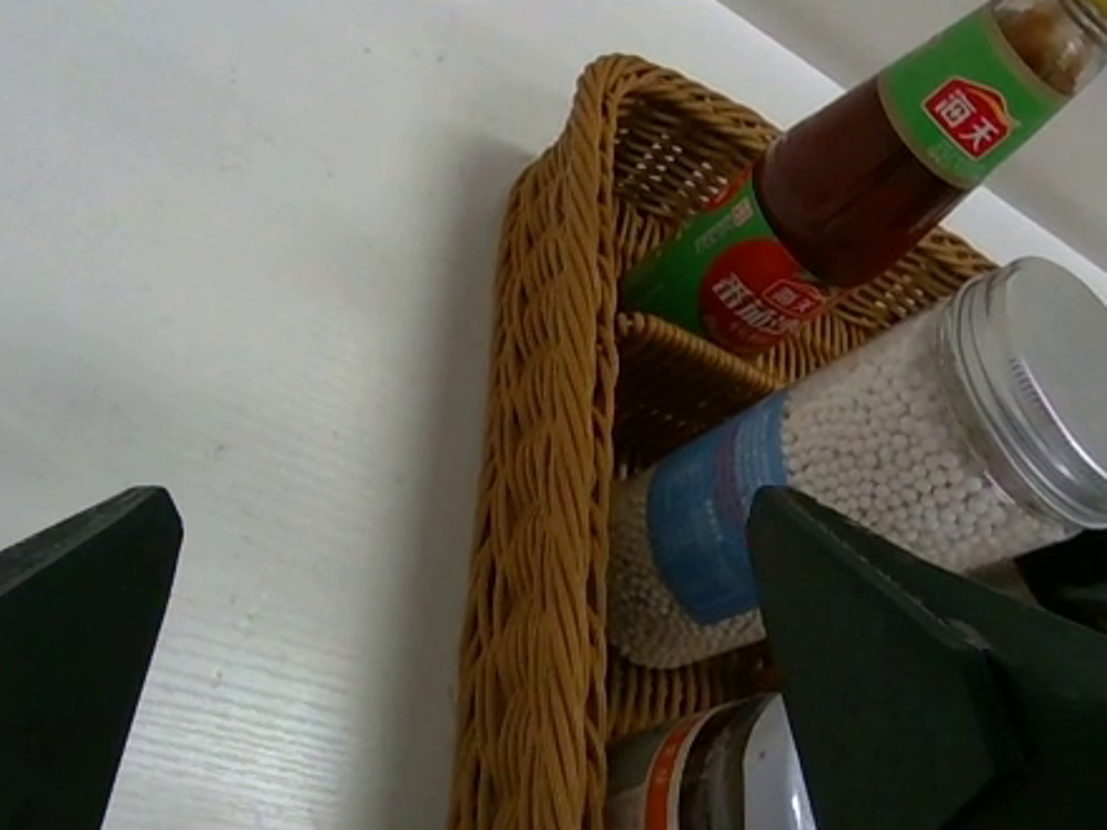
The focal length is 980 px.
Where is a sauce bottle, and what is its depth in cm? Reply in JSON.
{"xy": [856, 184], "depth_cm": 27.3}
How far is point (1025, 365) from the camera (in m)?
0.189
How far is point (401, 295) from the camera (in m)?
0.322
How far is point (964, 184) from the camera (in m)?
0.266
